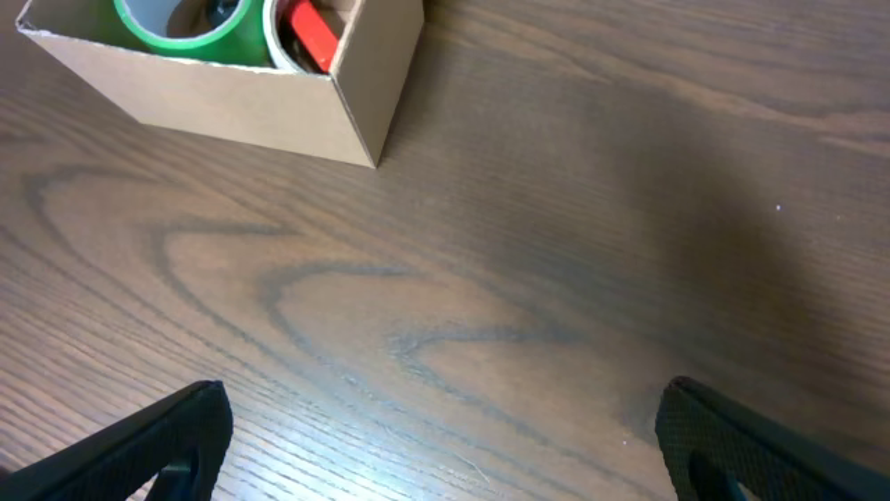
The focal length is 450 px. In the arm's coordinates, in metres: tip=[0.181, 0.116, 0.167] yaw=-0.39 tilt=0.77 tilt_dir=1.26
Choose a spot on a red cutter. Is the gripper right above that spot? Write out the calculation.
Red cutter: pixel (313, 32)
Spot straight below the gripper: (464, 408)
Offset right in the image ≈ -0.099 m
Offset up in the image ≈ 0.240 m
Image right, in the arm's axes = (cos(yaw), sin(yaw)) = (cos(-0.39), sin(-0.39)) = (0.925, -0.380)
Image up, in the arm's axes = (-sin(yaw), cos(yaw)) = (0.380, 0.925)
Move = offset right × image right + offset up × image up = -0.099 × (0.925, -0.380) + 0.240 × (0.380, 0.925) = (0.000, 0.260) m
Target = tip + move = (0.181, 0.116) + (0.000, 0.260) = (0.181, 0.376) m
Length of the move = √(0.000² + 0.260²) = 0.260 m
Lined up (within 0.02 m)? 0.260 ≥ 0.02, so no
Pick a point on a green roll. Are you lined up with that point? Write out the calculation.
Green roll: pixel (159, 20)
Spot straight below the gripper: (464, 408)
Offset right in the image ≈ -0.197 m
Offset up in the image ≈ 0.239 m
Image right, in the arm's axes = (cos(yaw), sin(yaw)) = (cos(-0.39), sin(-0.39)) = (0.925, -0.380)
Image up, in the arm's axes = (-sin(yaw), cos(yaw)) = (0.380, 0.925)
Move = offset right × image right + offset up × image up = -0.197 × (0.925, -0.380) + 0.239 × (0.380, 0.925) = (-0.091, 0.296) m
Target = tip + move = (0.181, 0.116) + (-0.091, 0.296) = (0.090, 0.412) m
Length of the move = √((-0.091)² + 0.296²) = 0.310 m
Lined up (within 0.02 m)? 0.310 ≥ 0.02, so no
